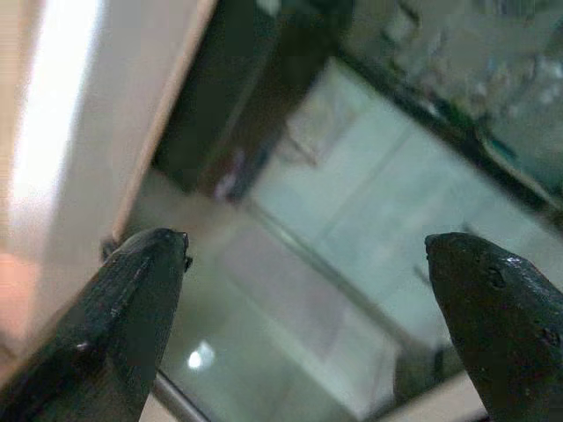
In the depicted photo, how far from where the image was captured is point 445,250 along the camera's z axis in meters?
0.092

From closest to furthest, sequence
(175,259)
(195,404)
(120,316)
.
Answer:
(120,316) < (175,259) < (195,404)

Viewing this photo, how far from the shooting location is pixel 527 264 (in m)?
0.076

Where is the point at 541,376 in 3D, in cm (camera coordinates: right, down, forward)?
(4.4, 2.9, 6.0)

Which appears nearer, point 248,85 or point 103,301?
point 103,301

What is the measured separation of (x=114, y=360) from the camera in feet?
0.197

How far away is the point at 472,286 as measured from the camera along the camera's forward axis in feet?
0.268

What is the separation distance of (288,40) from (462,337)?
0.996 metres

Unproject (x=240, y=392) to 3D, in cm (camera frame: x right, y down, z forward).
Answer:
(-10.9, 47.3, 90.4)

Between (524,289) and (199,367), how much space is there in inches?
37.39

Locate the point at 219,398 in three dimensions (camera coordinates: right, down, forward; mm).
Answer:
(-156, 470, 868)

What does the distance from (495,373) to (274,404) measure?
3.274 ft

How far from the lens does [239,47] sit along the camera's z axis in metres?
0.874

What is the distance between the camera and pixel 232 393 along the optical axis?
0.891 m

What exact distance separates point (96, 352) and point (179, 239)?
0.040 meters

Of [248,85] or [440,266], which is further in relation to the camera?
[248,85]

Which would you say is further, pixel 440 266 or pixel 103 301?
pixel 440 266

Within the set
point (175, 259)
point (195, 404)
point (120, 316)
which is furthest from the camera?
point (195, 404)

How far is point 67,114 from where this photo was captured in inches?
18.25

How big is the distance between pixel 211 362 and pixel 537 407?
963mm

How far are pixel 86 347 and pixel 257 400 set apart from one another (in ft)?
3.227

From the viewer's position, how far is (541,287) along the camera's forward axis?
0.227 ft

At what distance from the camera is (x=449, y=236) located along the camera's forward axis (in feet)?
0.304
